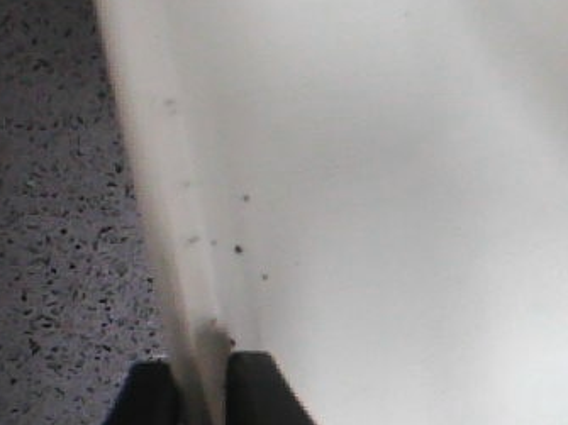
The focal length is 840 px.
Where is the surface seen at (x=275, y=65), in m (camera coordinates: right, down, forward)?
(-0.001, -0.022, 0.127)

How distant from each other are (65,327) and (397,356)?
119 millimetres

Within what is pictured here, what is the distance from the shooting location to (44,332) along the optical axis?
224mm

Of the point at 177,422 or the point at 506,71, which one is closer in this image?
the point at 177,422

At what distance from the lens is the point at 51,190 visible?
0.223m

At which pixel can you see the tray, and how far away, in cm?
(439,170), 13.3 cm

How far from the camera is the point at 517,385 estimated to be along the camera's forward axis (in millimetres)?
138

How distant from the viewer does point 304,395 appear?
0.450ft

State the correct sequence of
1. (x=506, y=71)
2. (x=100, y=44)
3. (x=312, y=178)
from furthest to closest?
1. (x=100, y=44)
2. (x=506, y=71)
3. (x=312, y=178)

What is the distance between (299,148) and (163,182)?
0.022 metres

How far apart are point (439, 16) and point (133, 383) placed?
0.078m

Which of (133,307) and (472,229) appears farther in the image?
(133,307)

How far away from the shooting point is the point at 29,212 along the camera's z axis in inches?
8.74

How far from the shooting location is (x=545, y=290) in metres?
0.138

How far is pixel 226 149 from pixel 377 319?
0.036 meters

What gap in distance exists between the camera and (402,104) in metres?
0.132

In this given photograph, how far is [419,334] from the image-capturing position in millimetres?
135

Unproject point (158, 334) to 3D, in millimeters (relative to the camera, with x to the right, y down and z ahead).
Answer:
(-34, 34, 228)
